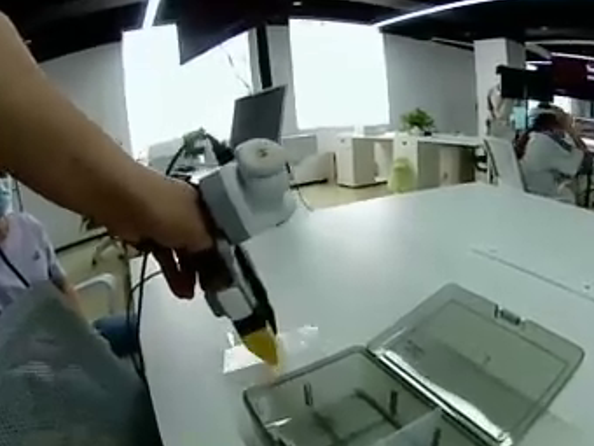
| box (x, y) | column 343, row 441 |
